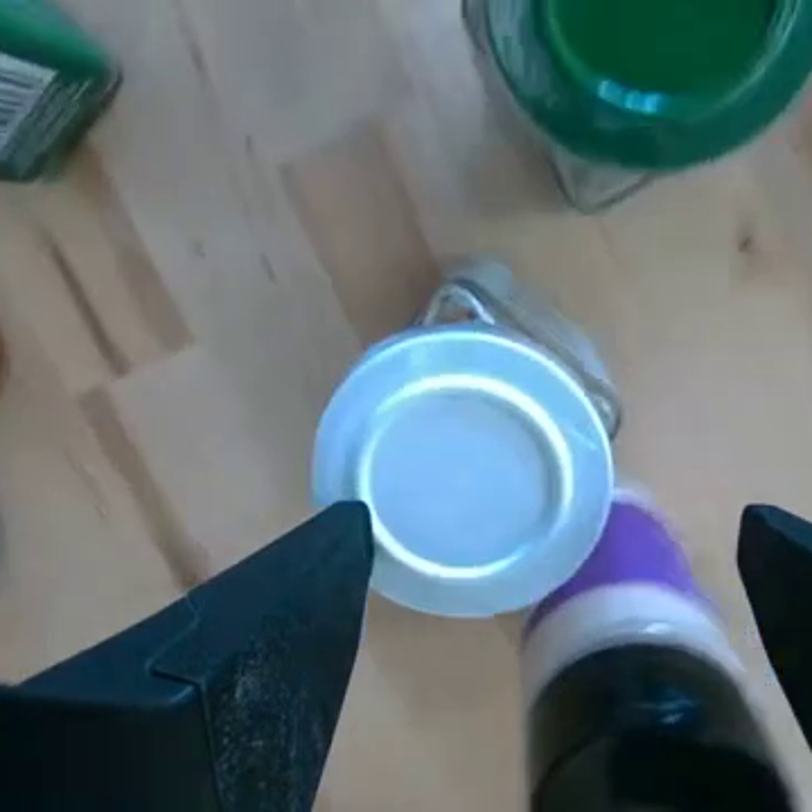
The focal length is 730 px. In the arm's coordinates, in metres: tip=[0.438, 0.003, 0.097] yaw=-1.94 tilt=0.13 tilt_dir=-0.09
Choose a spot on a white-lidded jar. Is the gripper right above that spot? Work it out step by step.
White-lidded jar: pixel (465, 472)
Where the gripper would land: (558, 532)
Error right in the picture ≈ -0.014 m
Error up in the picture ≈ 0.009 m
Picture right, in the arm's axes = (cos(yaw), sin(yaw)) = (cos(-1.94), sin(-1.94)) = (-0.361, -0.933)
Picture up, in the arm's axes = (-sin(yaw), cos(yaw)) = (0.933, -0.361)
Move = error right * picture right + error up * picture up = -0.014 * (-0.361, -0.933) + 0.009 * (0.933, -0.361) = (0.013, 0.010) m
New position = tip + move = (0.438, 0.003) + (0.013, 0.010) = (0.451, 0.013) m
Length of the move = sqrt(0.013^2 + 0.010^2) = 0.016 m
Lined up (within 0.02 m)? 0.016 < 0.02, so yes
